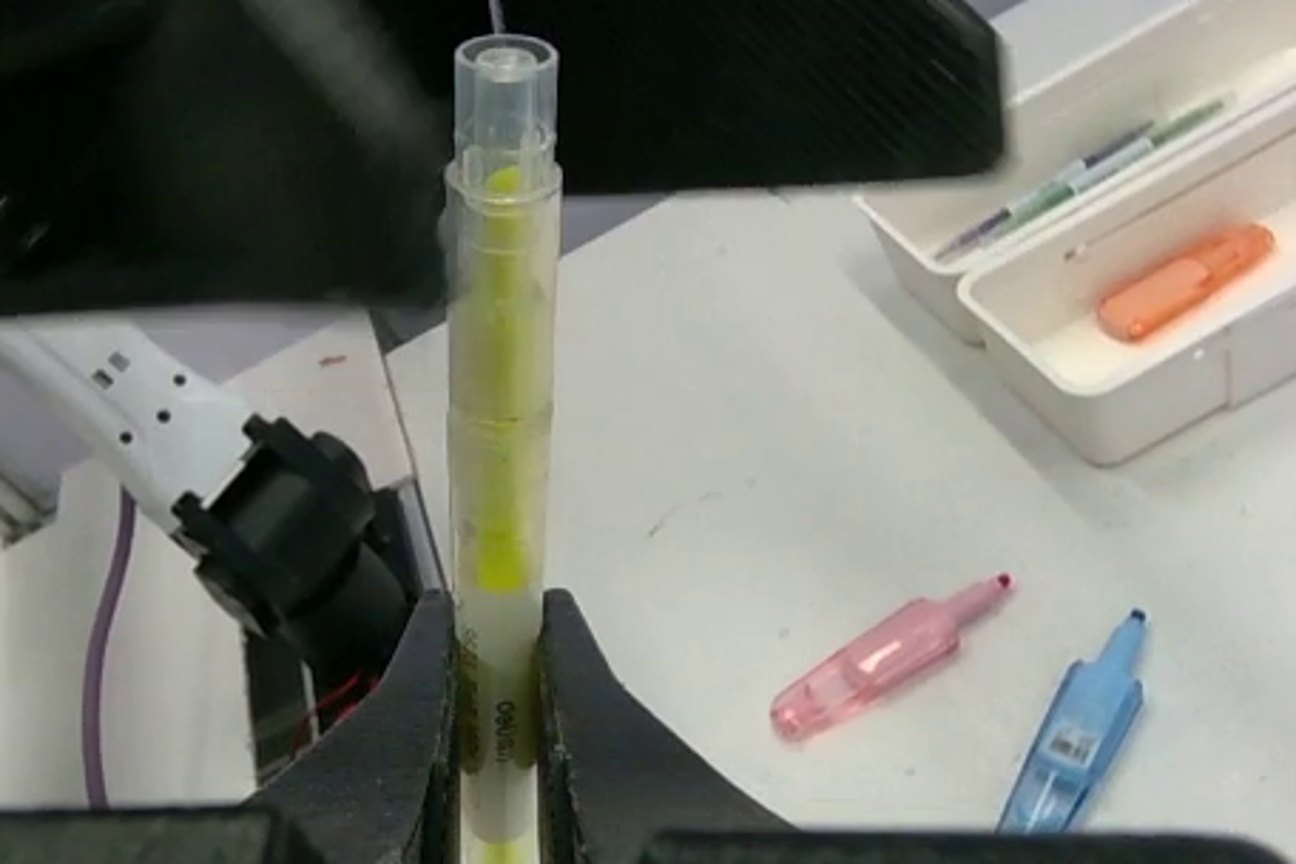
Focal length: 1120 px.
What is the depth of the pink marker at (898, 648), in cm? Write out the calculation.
Physical span ~ 11.7 cm
Edge pixels: (775, 727), (1010, 578)
Span in pixels = sqrt((1010 - 775)**2 + (727 - 578)**2) = 278 px
Distance = focal length * physical span / span in pixels = 1120 * 11.7 / 278 = 47.1 cm
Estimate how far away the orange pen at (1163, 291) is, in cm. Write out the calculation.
Physical span ~ 9.0 cm
Edge pixels: (1103, 330), (1267, 227)
Span in pixels = sqrt((1267 - 1103)**2 + (330 - 227)**2) = 194 px
Distance = focal length * physical span / span in pixels = 1120 * 9.0 / 194 = 52.0 cm
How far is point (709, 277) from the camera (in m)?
0.689
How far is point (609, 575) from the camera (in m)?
0.570
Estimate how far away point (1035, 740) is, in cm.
41.5
